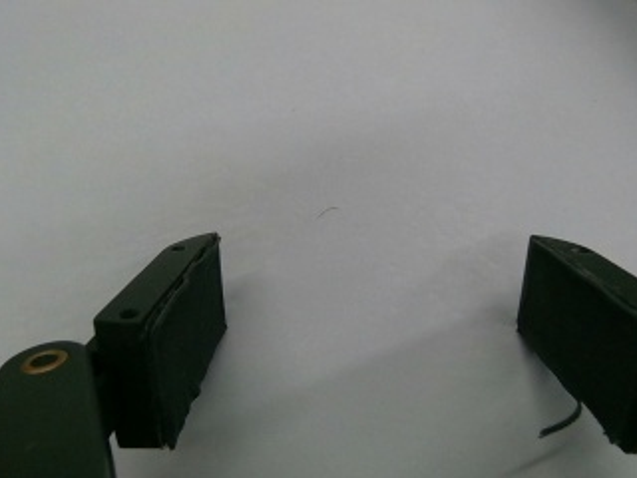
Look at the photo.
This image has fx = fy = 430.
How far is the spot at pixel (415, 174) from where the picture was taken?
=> 125 mm.
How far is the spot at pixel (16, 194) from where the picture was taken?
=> 127 mm.
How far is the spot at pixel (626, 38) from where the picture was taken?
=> 147 mm.
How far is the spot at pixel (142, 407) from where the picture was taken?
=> 65 mm.
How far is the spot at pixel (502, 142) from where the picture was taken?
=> 129 mm.
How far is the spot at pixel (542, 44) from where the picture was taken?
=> 147 mm.
